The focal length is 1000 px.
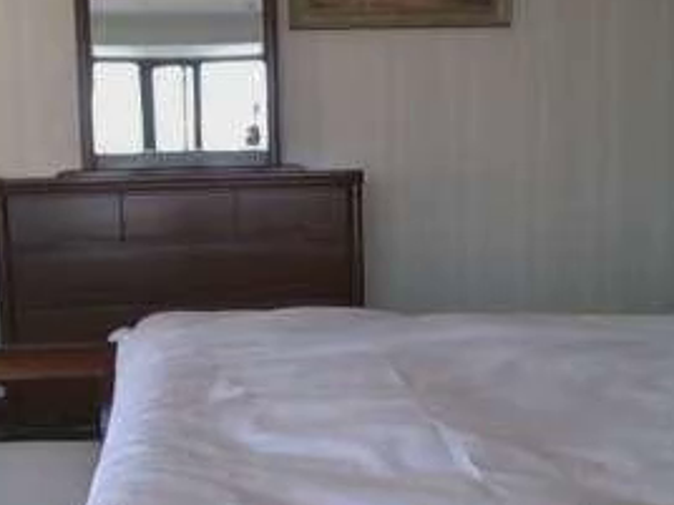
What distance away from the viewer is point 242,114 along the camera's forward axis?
3497mm

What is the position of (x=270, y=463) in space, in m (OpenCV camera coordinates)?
(-0.058, 0.181, 0.835)

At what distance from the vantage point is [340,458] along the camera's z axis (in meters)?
0.834

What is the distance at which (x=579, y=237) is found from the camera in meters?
3.706

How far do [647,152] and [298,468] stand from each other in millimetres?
3177

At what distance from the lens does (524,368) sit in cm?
113.3

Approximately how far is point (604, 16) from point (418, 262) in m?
1.108

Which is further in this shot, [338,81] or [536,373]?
[338,81]

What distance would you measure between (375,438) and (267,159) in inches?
105.91

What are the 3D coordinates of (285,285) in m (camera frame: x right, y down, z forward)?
(-0.165, 0.106, 3.101)

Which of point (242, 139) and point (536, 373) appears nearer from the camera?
point (536, 373)

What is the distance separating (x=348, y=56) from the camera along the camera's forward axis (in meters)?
3.561

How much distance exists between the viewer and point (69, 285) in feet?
9.902

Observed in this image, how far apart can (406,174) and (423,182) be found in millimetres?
70

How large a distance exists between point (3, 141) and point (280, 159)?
3.170ft

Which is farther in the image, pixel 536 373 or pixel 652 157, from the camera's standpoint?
pixel 652 157

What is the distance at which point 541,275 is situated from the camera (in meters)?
3.698

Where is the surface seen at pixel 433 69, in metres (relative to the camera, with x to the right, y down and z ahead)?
(0.339, -0.650, 3.602)

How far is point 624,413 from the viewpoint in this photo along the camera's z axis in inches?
37.64

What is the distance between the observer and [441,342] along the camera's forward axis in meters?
1.297

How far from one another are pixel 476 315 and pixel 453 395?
557 millimetres
